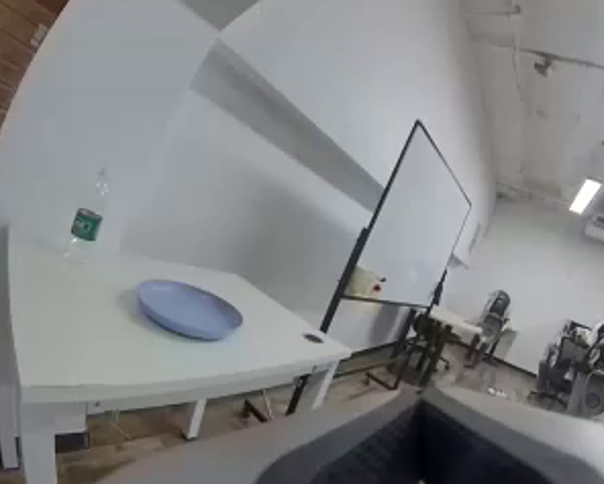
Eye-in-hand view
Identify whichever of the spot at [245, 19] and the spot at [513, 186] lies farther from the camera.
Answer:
My answer is the spot at [513, 186].
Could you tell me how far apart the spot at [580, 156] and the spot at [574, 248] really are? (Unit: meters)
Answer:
1.90 meters
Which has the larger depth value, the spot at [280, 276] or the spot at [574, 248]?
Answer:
The spot at [574, 248], it's more distant.
